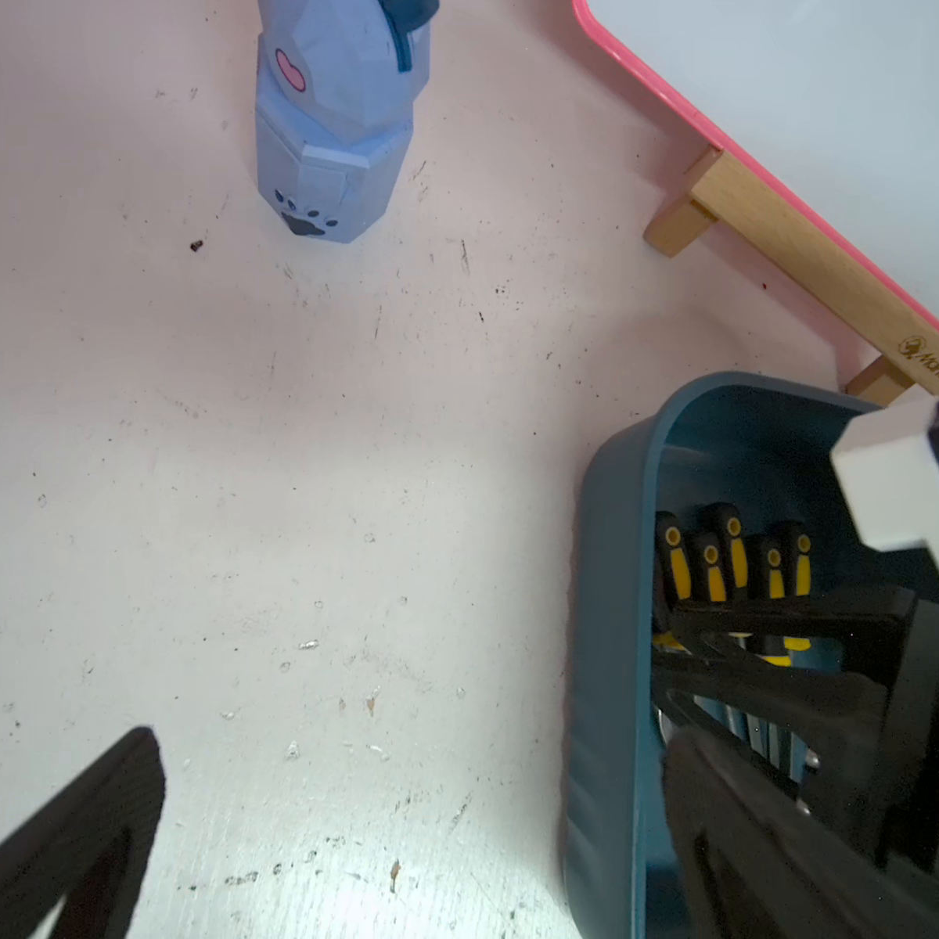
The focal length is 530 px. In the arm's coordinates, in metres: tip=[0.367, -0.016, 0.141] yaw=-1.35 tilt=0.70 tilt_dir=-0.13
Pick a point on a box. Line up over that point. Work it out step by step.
Box: pixel (609, 650)
Where the gripper would land: (325, 654)
Error right in the picture ≈ 0.108 m
Error up in the picture ≈ 0.001 m
Picture right, in the arm's axes = (cos(yaw), sin(yaw)) = (cos(-1.35), sin(-1.35)) = (0.219, -0.976)
Picture up, in the arm's axes = (-sin(yaw), cos(yaw)) = (0.976, 0.219)
Move = error right · picture right + error up · picture up = 0.108 · (0.219, -0.976) + 0.001 · (0.976, 0.219) = (0.025, -0.105) m
Target = tip + move = (0.367, -0.016) + (0.025, -0.105) = (0.392, -0.121) m
Length of the move = √(0.025² + (-0.105)²) = 0.108 m
Lined up already (within 0.02 m)? 0.108 ≥ 0.02, so no
